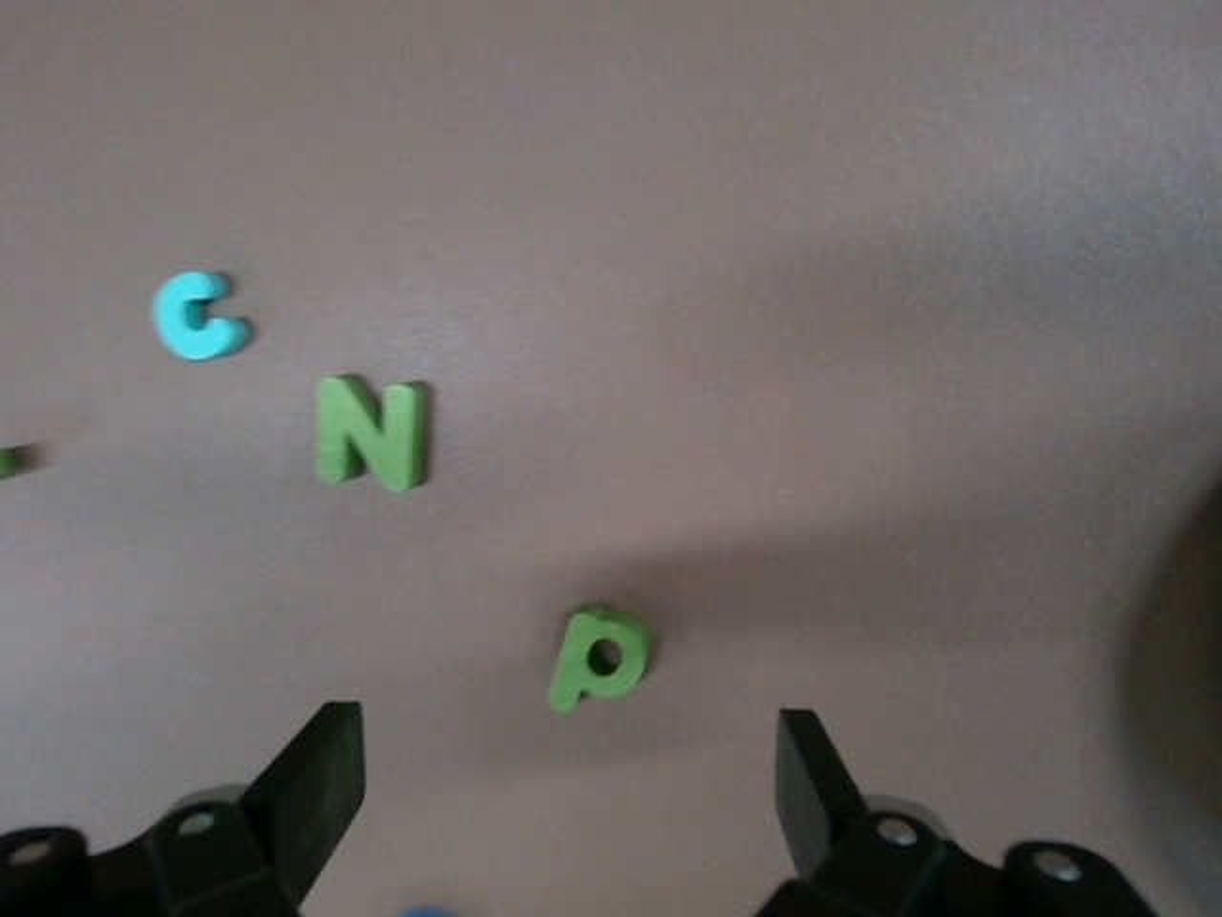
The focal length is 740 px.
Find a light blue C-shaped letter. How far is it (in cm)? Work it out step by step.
Position in the image: (193, 335)
Edge pixels: (178, 275), (215, 356)
Apparent size = √((215 − 178)² + (356 − 275)²) = 89 px
Physical size ≈ 2.6 cm
Depth = focal length × physical size / apparent size = 740 × 2.6 / 89 = 21.6 cm
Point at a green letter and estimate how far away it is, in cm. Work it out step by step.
Position in the image: (358, 440)
Edge pixels: (318, 431), (427, 435)
Apparent size = √((427 − 318)² + (435 − 431)²) = 109 px
Physical size ≈ 3.2 cm
Depth = focal length × physical size / apparent size = 740 × 3.2 / 109 = 21.7 cm
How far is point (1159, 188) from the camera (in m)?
0.180
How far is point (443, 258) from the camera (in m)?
0.208
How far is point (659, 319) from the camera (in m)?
0.203
